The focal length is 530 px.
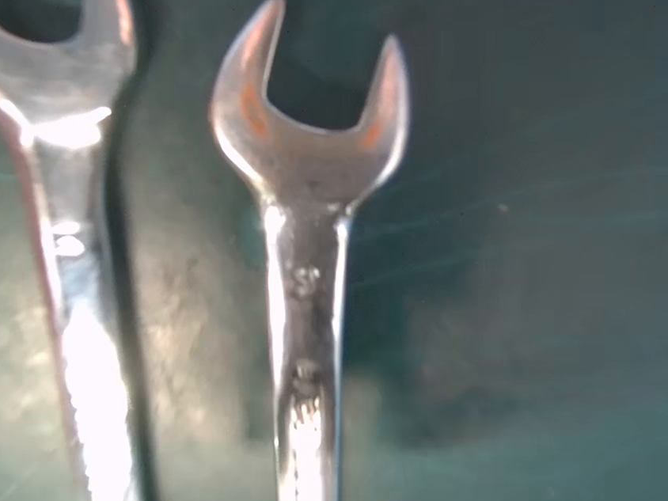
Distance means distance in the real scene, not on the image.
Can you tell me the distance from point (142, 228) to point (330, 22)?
1.69 inches

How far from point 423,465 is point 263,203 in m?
0.061

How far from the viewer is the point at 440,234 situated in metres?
0.092

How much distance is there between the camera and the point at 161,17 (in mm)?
77

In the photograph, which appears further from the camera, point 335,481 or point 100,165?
point 335,481

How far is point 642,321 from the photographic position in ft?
0.328

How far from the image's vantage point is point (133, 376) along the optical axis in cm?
9.8

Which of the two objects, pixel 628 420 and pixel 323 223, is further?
pixel 628 420

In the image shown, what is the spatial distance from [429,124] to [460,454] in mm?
62

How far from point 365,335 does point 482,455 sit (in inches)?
1.41

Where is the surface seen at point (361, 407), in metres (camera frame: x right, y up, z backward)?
(0.005, -0.028, -0.103)

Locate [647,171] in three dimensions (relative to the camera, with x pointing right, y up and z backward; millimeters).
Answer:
(50, 12, -90)

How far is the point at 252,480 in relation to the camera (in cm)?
10.8

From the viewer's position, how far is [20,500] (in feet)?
0.350

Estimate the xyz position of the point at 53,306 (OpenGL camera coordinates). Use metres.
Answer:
(-0.048, -0.009, -0.088)

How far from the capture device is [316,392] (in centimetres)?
9.5

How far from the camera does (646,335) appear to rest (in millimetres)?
101

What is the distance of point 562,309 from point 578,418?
23mm

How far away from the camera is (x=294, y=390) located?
9.5 cm

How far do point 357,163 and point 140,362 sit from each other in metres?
0.053
